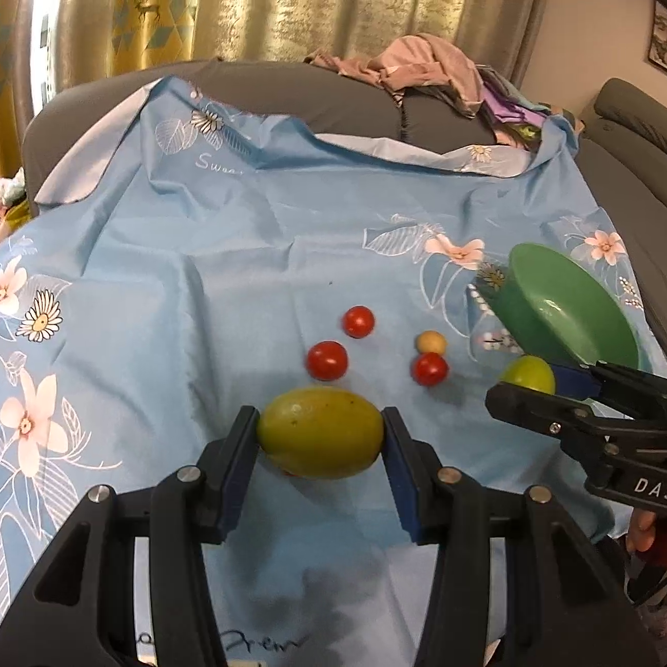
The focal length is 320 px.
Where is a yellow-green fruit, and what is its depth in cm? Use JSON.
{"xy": [315, 431], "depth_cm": 9.6}
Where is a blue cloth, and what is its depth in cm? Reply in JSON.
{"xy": [163, 302], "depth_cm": 23.5}
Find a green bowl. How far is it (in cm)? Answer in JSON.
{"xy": [554, 309], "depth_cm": 34.2}
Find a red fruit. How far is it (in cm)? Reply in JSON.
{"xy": [429, 369], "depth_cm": 24.1}
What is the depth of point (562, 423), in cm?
9.7
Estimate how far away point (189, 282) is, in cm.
24.1
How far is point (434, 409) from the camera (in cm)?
23.8
